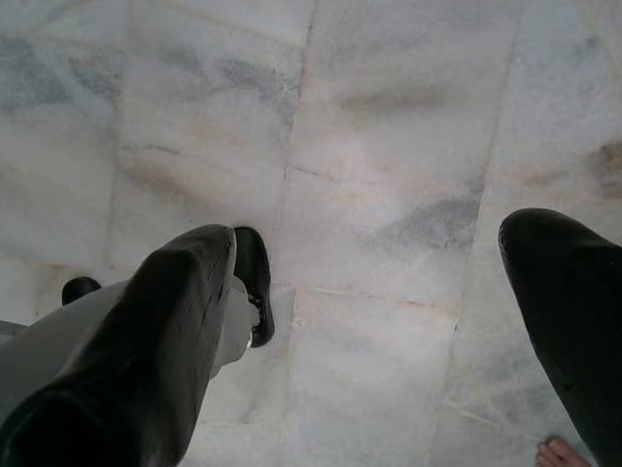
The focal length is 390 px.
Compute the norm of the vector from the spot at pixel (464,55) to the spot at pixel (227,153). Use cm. 40.3 cm
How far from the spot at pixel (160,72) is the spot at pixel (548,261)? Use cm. 65.6 cm
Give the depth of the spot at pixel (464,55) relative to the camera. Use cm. 61.6 cm
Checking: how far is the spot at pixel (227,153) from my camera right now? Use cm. 62.2 cm
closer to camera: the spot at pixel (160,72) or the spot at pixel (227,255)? the spot at pixel (227,255)
